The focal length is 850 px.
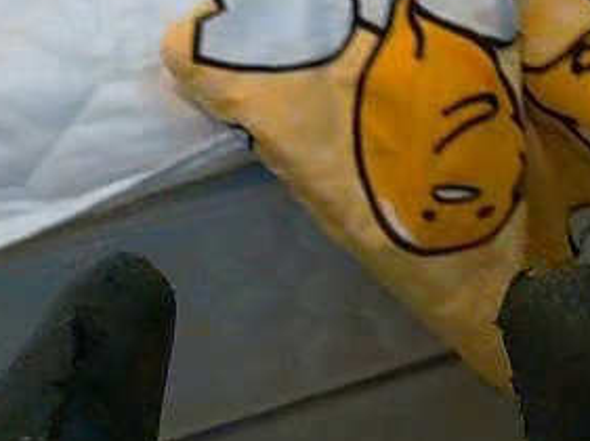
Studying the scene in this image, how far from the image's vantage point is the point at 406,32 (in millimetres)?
512

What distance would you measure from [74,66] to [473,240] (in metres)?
0.263

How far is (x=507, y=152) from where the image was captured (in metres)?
0.506

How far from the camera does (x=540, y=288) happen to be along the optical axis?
97 millimetres

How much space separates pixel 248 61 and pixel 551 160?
0.711 feet

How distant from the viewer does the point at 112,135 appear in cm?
50.1

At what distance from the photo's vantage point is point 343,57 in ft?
1.686

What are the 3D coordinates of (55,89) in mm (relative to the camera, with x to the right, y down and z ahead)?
(-142, -78, 502)

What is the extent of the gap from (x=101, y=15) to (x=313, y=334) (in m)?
0.273

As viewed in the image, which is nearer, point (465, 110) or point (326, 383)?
point (465, 110)

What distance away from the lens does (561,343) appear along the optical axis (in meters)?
0.088

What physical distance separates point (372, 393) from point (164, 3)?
14.30 inches

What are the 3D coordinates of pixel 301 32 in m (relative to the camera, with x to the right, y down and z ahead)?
(0.004, -0.113, 0.511)

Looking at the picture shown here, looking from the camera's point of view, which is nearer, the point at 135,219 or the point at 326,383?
the point at 135,219

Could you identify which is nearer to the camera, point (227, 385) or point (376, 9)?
point (376, 9)

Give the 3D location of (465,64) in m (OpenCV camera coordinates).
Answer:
(0.099, -0.091, 0.497)

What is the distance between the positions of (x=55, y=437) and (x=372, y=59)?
0.465m

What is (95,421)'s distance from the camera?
0.231 ft

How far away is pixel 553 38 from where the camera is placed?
1.691 ft

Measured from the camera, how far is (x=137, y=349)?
8.6cm

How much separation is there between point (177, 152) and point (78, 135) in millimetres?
59
